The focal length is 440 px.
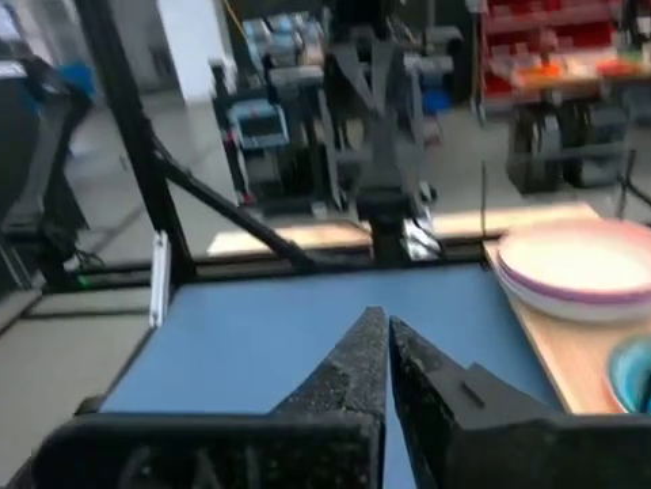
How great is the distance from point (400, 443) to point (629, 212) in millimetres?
2490

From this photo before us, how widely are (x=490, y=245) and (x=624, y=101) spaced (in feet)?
8.106

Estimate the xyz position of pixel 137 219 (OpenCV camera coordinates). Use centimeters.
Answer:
(-138.6, -18.5, 326.6)

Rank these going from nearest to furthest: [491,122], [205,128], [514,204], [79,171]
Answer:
[514,204], [491,122], [79,171], [205,128]

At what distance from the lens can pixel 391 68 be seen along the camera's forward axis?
1.268ft

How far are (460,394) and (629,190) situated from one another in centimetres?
310.0

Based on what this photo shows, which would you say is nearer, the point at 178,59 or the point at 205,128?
the point at 178,59

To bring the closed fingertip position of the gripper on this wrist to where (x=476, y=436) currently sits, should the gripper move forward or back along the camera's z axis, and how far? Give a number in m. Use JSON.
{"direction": "back", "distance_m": 0.057}

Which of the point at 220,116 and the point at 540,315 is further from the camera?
the point at 220,116

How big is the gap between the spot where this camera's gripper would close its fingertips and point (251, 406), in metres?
0.445

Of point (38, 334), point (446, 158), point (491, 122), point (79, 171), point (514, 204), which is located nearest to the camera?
point (38, 334)

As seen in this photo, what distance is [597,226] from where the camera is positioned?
560 millimetres

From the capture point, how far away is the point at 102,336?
2.073 meters

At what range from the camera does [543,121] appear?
2.492m

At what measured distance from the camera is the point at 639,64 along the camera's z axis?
8.115ft

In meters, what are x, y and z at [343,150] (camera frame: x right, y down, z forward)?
(0.121, -0.613, 2.862)

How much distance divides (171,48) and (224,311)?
4660 mm

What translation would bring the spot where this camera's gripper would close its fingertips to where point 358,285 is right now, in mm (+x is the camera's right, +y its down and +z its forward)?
(39, 46, 582)

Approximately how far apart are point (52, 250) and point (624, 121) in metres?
2.858

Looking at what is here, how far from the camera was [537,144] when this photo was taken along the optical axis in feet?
8.385

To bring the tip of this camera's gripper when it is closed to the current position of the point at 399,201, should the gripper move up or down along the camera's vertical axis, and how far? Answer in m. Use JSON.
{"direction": "up", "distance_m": 0.084}

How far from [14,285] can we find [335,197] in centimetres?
199.2

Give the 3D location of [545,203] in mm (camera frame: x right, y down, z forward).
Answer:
(1303, -244, 2551)

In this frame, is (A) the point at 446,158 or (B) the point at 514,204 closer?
(B) the point at 514,204

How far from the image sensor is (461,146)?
3.564 m

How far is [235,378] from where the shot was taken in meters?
0.552

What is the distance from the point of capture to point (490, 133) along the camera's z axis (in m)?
3.755
